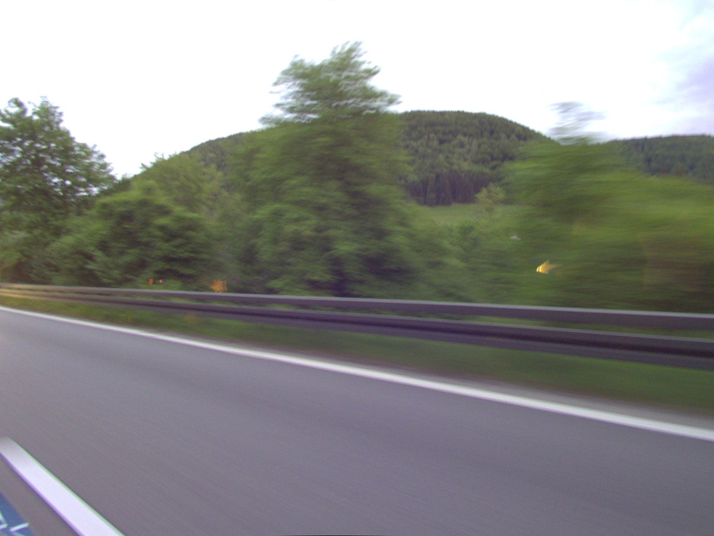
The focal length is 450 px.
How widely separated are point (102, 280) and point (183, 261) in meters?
4.91

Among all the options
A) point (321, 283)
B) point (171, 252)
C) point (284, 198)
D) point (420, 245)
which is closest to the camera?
point (171, 252)

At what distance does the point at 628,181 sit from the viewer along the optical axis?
1403cm

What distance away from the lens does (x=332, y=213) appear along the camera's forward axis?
90.5 feet

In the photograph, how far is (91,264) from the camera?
27006 millimetres

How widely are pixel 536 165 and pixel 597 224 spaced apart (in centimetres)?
279

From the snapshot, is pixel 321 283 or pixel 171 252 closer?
pixel 171 252

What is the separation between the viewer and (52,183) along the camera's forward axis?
34.1 meters

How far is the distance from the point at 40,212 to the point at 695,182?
46.0 m

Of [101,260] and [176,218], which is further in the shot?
[101,260]

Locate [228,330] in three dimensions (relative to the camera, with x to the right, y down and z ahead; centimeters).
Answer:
(-300, 141, 1025)

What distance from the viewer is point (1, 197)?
3031cm

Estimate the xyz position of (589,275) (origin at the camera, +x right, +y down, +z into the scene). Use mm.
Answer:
(5617, 177, 11066)

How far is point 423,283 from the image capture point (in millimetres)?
25412

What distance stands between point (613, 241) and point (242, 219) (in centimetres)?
2228

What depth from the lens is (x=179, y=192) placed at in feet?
195

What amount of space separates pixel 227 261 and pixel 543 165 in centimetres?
2157

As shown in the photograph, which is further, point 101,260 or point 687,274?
point 101,260

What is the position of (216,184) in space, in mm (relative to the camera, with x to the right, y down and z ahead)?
(-19535, -11223, 60769)

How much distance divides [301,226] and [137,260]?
362 inches

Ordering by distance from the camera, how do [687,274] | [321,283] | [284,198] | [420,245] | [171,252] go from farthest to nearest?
[420,245] → [284,198] → [321,283] → [171,252] → [687,274]

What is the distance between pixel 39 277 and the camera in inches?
1249

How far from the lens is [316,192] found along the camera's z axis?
23578mm
